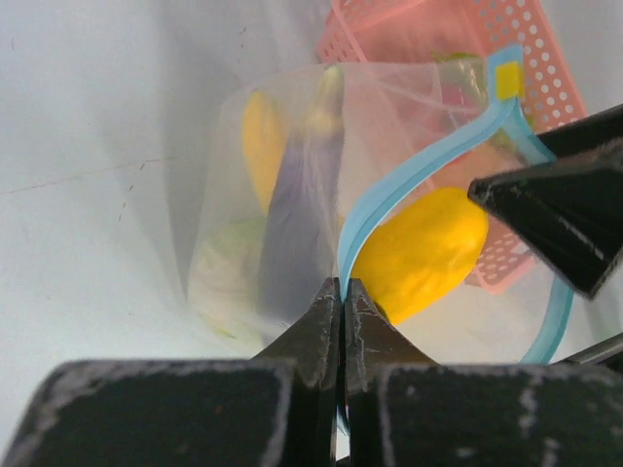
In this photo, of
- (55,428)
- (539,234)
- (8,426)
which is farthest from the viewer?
(8,426)

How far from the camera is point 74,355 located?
0.346m

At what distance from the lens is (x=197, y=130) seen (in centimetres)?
37.8

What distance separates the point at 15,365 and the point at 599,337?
2.047ft

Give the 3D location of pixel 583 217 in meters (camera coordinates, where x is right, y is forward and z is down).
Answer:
(0.117, 0.169, -0.007)

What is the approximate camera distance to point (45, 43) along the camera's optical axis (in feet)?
1.142

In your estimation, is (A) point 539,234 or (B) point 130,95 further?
(B) point 130,95

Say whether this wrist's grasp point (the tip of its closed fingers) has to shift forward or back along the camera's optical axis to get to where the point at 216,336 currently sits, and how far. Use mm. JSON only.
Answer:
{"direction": "forward", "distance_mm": 227}

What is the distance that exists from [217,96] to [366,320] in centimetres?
33.2

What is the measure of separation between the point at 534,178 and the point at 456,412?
0.176 metres

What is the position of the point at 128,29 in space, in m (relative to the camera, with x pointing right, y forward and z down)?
(-0.153, 0.365, -0.172)

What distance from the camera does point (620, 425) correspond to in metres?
0.029

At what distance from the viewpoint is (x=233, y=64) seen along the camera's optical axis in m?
0.389

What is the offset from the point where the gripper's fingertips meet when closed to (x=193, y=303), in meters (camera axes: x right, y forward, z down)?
(-0.113, 0.223, 0.041)

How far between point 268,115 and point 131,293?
0.194 metres

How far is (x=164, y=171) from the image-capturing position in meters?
0.369

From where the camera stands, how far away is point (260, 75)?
39.6cm

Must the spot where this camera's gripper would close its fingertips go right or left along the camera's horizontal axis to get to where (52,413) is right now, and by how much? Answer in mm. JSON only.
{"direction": "left", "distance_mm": 32}

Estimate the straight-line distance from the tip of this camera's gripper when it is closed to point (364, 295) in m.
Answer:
0.026

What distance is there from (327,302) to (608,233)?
0.426 ft

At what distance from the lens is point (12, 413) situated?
0.333 metres

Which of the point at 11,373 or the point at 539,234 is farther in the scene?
the point at 11,373

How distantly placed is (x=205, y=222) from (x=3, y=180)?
5.87 inches

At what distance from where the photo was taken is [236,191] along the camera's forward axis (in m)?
0.381

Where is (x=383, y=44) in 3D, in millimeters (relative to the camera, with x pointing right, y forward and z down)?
(75, 430, -197)

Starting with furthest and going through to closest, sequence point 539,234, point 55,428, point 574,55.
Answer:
1. point 574,55
2. point 539,234
3. point 55,428
